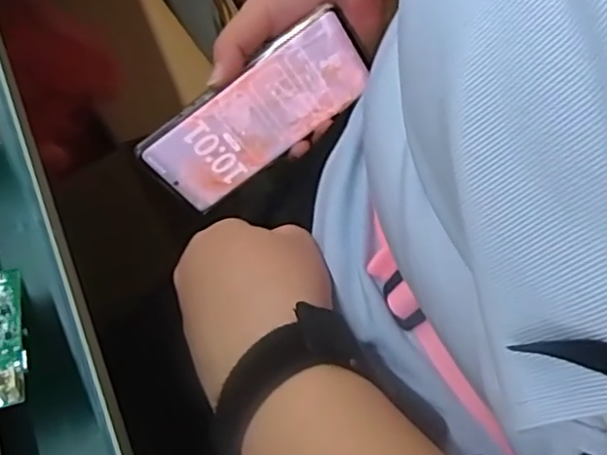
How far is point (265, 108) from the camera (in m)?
0.421
